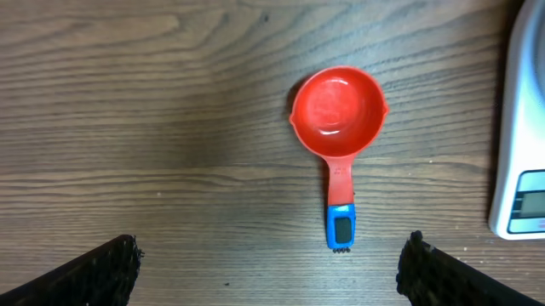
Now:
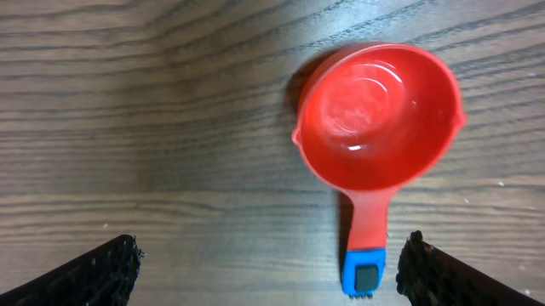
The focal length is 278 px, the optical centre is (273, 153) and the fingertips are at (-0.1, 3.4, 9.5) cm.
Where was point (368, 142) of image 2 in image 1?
[339, 129]
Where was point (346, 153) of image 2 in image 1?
[325, 135]
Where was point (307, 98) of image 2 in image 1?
[296, 98]
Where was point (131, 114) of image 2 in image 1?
[187, 113]
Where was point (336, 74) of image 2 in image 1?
[314, 85]
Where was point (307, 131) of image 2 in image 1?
[299, 119]
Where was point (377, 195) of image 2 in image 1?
[344, 160]
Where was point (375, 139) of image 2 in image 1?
[343, 127]
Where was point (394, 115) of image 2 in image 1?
[353, 111]
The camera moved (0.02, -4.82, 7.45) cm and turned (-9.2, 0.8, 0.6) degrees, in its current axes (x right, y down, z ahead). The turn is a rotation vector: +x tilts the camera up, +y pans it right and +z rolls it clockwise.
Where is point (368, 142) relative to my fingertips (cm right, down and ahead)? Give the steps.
Match in image 1: (339, 129)
Lens distortion: small
Corrected for the turn = (339, 129) rotated by (9.2, -0.8, -0.6) degrees = (336, 82)
Parallax in y = 82 - 142 = -60 px
Pixels from centre = 82 - 153 = -71 px
Depth = (focal length * move down - pixels from centre * move ahead) / parallax = (278 * (-4.82) - (-71) * 7.45) / (-60) = (-1339.96 - (-528.95)) / (-60) = -811.01 / (-60) = 13.5 cm
Right of the camera = (x - centre x) * depth / focal length = (368 - 273) * 13.5 / 278 = 4.6 cm
Down from the camera = (y - centre y) * depth / focal length = (142 - 153) * 13.5 / 278 = -0.5 cm
From the fingertips = (right, down, depth) - fingertips = (4.6, -0.5, 13.5) - (-0.1, 3.4, 9.5) = (4.7, -3.9, 4.0) cm
Between the fingers? no
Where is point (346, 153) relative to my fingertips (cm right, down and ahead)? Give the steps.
Match in image 1: (325, 135)
Lens distortion: small
Corrected for the turn = (325, 135) rotated by (9.2, -0.8, -0.6) degrees = (322, 89)
Parallax in y = 89 - 153 = -64 px
Pixels from centre = 89 - 153 = -64 px
Depth = (focal length * move down - pixels from centre * move ahead) / parallax = (278 * (-4.82) - (-64) * 7.45) / (-64) = (-1339.96 - (-476.8)) / (-64) = -863.16 / (-64) = 13.5 cm
Right of the camera = (x - centre x) * depth / focal length = (346 - 273) * 13.5 / 278 = 3.5 cm
Down from the camera = (y - centre y) * depth / focal length = (153 - 153) * 13.5 / 278 = 0.0 cm
From the fingertips = (right, down, depth) - fingertips = (3.5, 0.0, 13.5) - (-0.1, 3.4, 9.5) = (3.6, -3.4, 4.0) cm
Between the fingers? no
